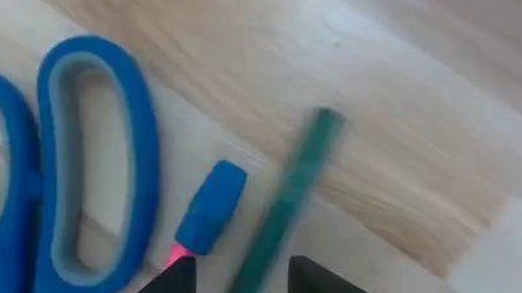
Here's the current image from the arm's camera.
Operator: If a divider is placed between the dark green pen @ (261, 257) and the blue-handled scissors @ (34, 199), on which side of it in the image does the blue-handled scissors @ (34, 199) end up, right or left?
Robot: Left
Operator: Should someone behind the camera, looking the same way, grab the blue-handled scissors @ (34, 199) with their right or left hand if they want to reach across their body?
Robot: Right
